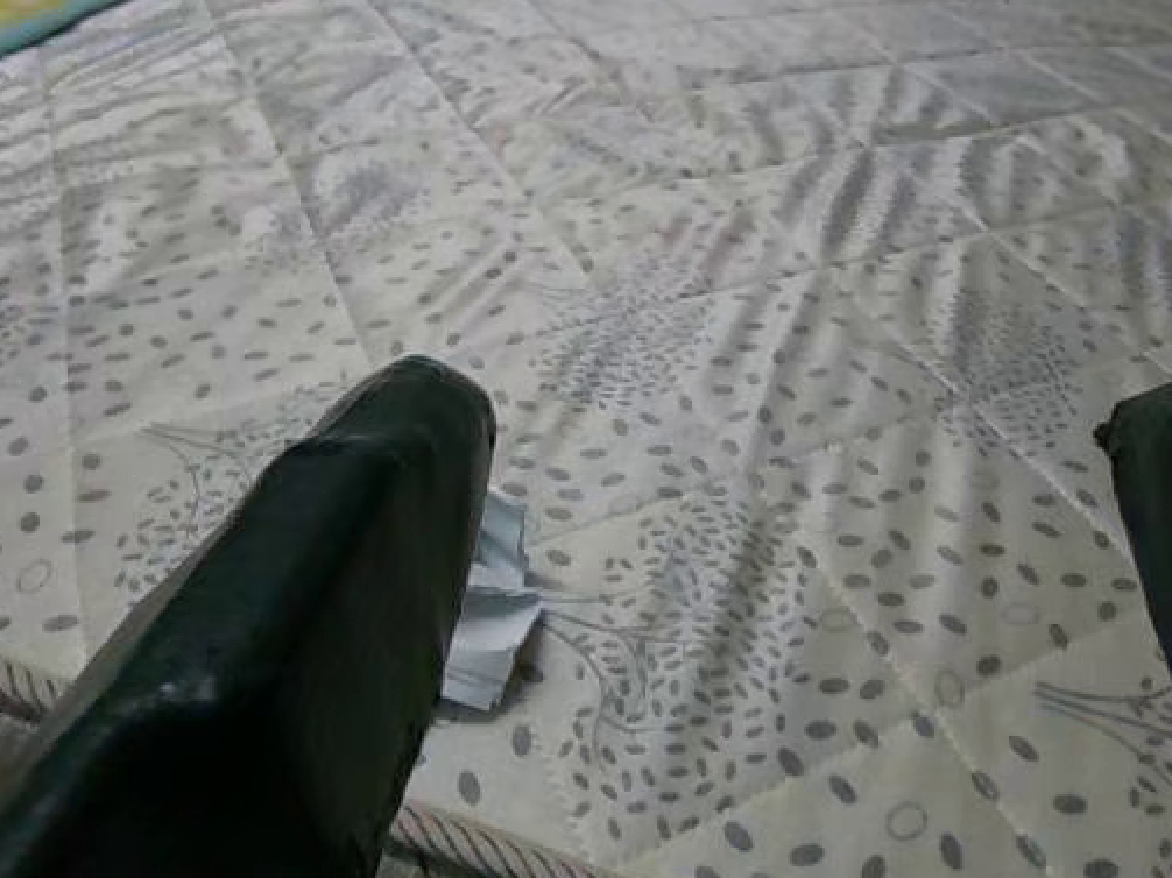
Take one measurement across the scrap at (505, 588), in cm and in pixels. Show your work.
Physical size ≈ 5.8 cm
Edges: (477, 709), (523, 514)
Size in the image = √((523 − 477)² + (709 − 514)²) = 200 px
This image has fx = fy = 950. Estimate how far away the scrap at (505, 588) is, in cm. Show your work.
Depth = focal length × physical size ÷ size in the image = 950 × 5.8 ÷ 200 = 27.6 cm
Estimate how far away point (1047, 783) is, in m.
0.26
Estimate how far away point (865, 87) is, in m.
0.60
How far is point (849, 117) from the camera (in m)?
0.57
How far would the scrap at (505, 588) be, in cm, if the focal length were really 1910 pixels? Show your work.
Depth = focal length × physical size ÷ size in the image = 1910 × 5.8 ÷ 200 = 55.4 cm
